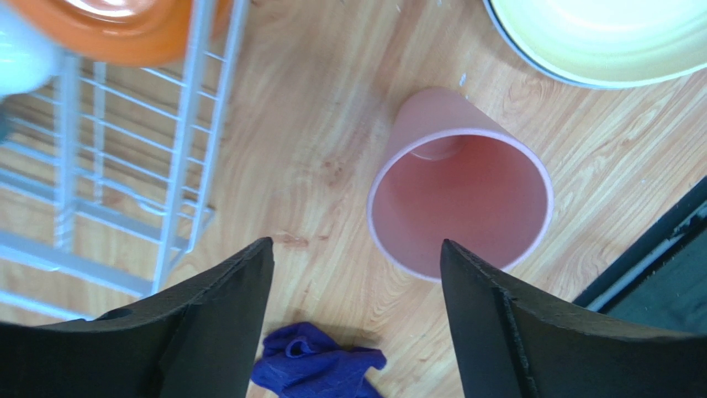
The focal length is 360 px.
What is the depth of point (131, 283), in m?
0.26
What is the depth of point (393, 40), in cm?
25.3
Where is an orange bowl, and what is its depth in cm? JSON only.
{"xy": [131, 33], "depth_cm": 15.7}
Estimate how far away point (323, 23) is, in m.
0.25
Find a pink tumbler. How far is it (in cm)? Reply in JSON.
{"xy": [462, 187], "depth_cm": 25.5}
